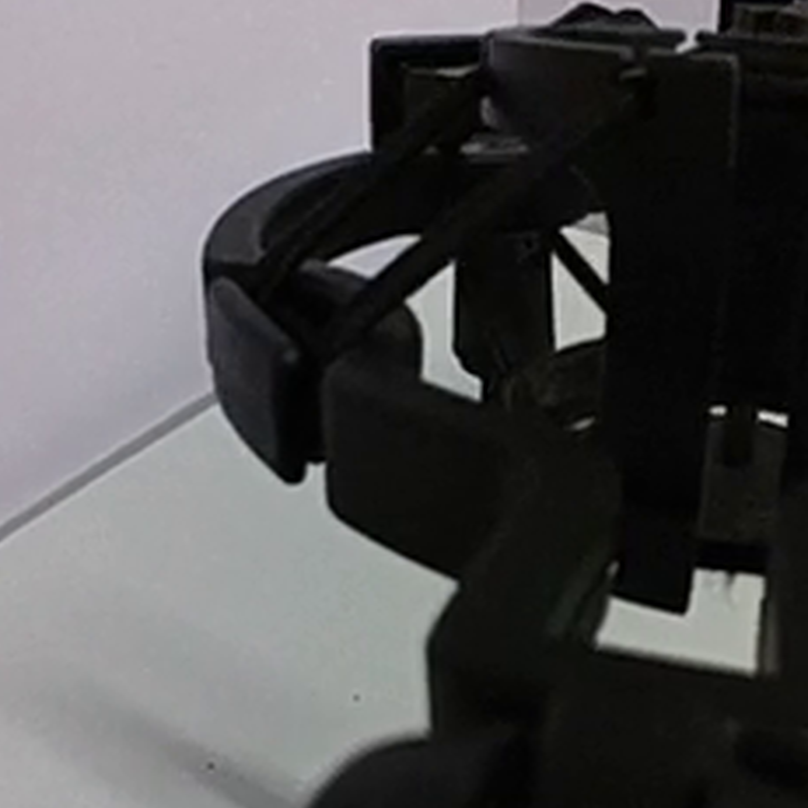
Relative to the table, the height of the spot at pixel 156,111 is 6 in.
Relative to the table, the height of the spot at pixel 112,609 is 0 in.
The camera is 13 in above the table.
